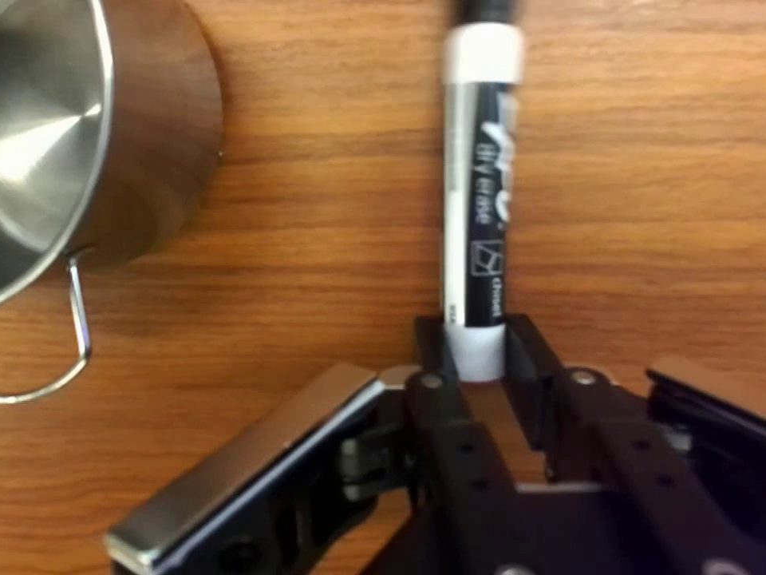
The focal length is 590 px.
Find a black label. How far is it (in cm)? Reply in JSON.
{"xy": [488, 183], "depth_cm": 15.2}
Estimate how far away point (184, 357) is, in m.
0.188
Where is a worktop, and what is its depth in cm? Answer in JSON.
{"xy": [314, 207], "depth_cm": 17.5}
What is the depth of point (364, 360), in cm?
18.3
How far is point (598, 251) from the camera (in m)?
0.170
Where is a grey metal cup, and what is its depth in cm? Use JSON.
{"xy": [148, 135], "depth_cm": 12.4}
